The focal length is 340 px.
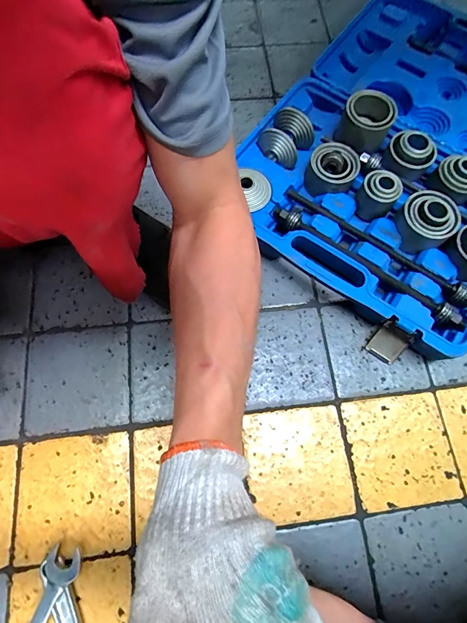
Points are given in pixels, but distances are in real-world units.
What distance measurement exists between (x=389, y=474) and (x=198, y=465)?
0.388m

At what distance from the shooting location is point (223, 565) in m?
0.177

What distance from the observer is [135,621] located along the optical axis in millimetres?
173

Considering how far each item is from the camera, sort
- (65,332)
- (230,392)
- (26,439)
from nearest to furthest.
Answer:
(230,392)
(26,439)
(65,332)

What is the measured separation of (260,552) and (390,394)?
407mm

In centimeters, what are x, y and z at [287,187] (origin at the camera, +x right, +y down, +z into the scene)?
(9.6, -22.0, 60.3)

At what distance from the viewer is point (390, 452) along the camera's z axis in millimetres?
498

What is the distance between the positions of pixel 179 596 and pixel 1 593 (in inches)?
16.74

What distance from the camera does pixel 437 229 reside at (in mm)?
544

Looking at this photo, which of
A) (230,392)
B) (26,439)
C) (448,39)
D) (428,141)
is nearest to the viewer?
(230,392)

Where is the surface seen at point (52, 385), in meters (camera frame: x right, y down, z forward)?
(-0.273, 0.112, 0.513)

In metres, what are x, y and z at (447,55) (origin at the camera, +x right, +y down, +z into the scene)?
(0.435, -0.521, 0.692)

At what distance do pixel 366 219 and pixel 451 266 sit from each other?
158mm

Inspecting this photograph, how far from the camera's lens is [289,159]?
61.8 centimetres

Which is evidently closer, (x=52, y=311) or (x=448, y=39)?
(x=52, y=311)

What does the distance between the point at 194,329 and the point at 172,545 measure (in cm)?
14.5

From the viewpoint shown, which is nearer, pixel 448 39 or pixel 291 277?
pixel 291 277

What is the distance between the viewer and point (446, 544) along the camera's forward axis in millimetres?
460

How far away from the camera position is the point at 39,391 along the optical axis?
511mm

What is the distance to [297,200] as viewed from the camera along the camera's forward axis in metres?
0.600

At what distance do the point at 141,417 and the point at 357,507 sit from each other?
33.1 cm

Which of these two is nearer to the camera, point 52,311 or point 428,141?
point 52,311

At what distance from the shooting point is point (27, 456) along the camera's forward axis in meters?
0.482
